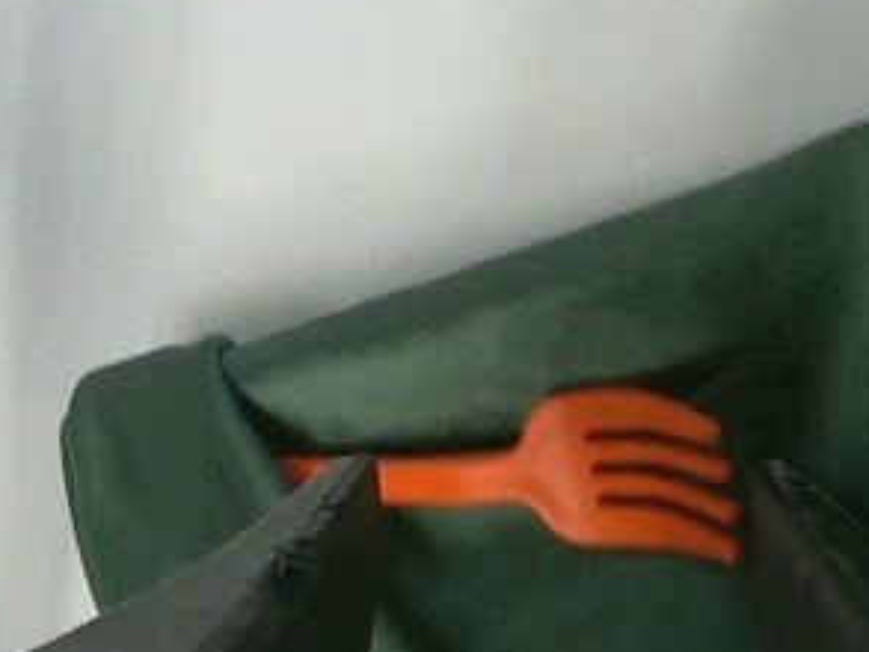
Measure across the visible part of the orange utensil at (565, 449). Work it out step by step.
Actual size ~ 2.0 cm
Opposite edges: (555, 530), (573, 392)
Apparent size = sqrt((573 - 555)**2 + (530 - 392)**2) = 139 px
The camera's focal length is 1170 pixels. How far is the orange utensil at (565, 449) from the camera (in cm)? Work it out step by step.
Depth = focal length * actual size / apparent size = 1170 * 2.0 / 139 = 16.8 cm
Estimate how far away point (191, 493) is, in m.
0.234
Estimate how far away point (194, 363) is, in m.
0.237
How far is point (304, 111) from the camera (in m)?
0.262
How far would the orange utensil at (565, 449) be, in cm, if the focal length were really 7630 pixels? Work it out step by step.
Depth = focal length * actual size / apparent size = 7630 * 2.0 / 139 = 109.8 cm
